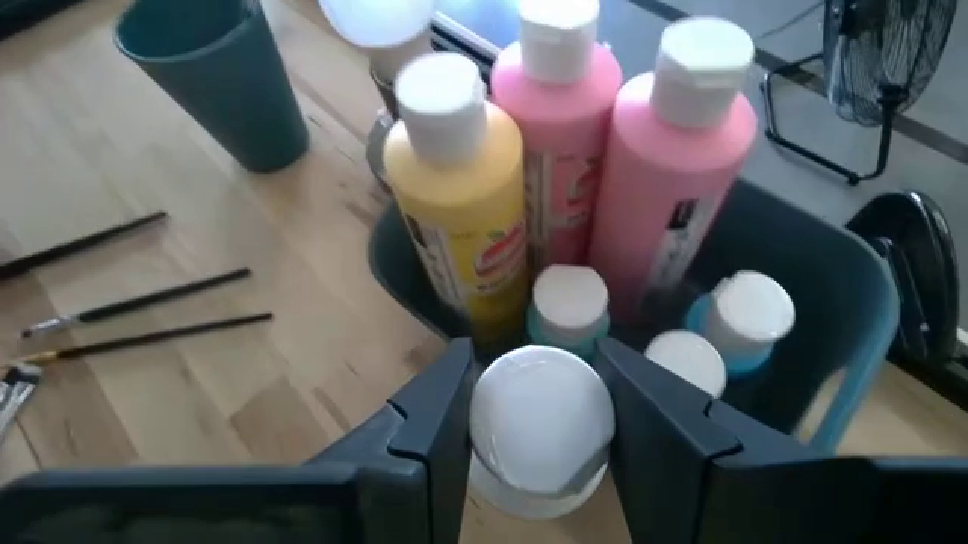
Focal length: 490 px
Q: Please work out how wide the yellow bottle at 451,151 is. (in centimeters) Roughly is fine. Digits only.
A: 5
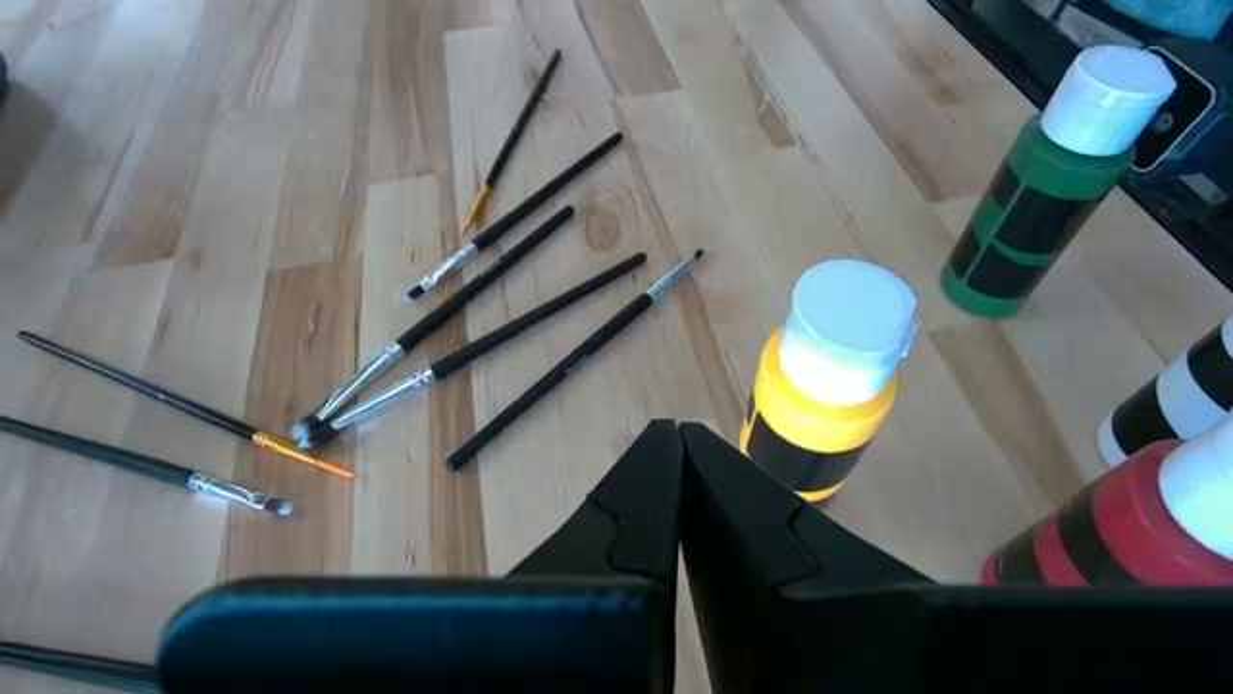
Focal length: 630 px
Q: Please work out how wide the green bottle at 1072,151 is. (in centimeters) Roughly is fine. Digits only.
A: 3
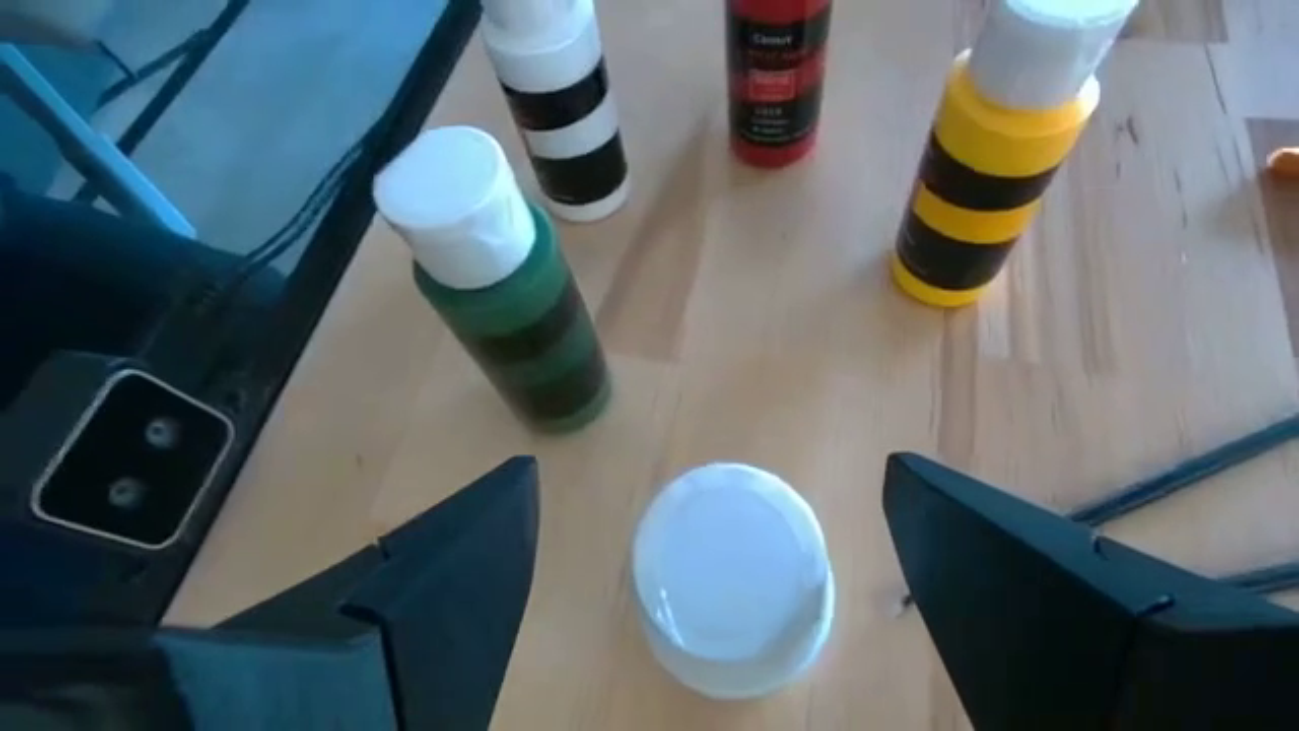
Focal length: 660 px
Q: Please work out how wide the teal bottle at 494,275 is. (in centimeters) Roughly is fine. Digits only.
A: 3
